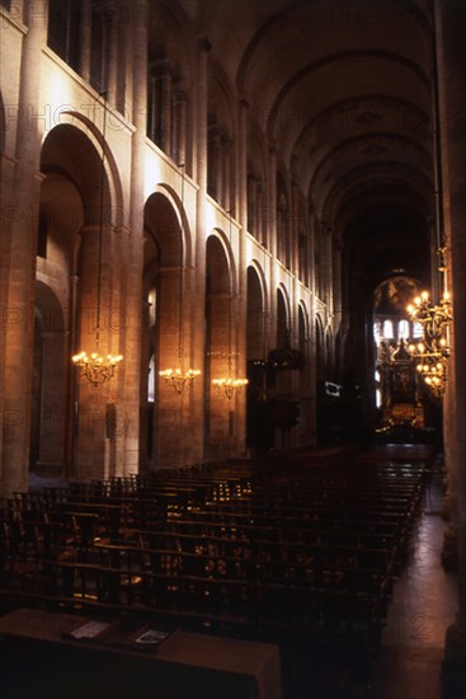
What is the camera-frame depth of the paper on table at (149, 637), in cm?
314.6
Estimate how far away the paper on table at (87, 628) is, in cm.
321.5
